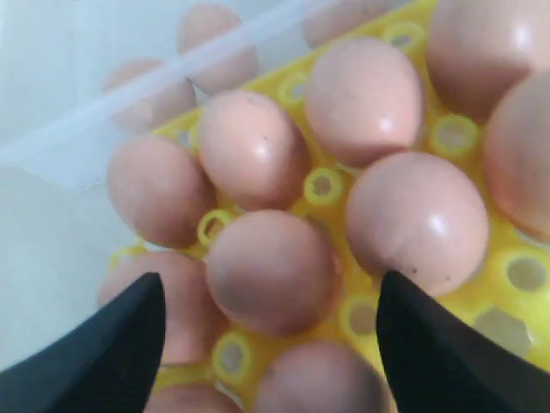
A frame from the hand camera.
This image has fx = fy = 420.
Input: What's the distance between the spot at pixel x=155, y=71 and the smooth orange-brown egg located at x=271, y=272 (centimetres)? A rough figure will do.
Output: approx. 14 centimetres
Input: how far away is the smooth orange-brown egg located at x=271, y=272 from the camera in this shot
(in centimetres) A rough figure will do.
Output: approx. 13 centimetres
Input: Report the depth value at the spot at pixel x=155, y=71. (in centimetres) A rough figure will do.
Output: approx. 22 centimetres
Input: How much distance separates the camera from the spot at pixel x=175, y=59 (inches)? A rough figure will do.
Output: approx. 8 inches
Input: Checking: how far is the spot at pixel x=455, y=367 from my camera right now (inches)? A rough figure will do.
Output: approx. 3 inches
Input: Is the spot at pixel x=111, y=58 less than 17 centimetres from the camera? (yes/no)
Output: no
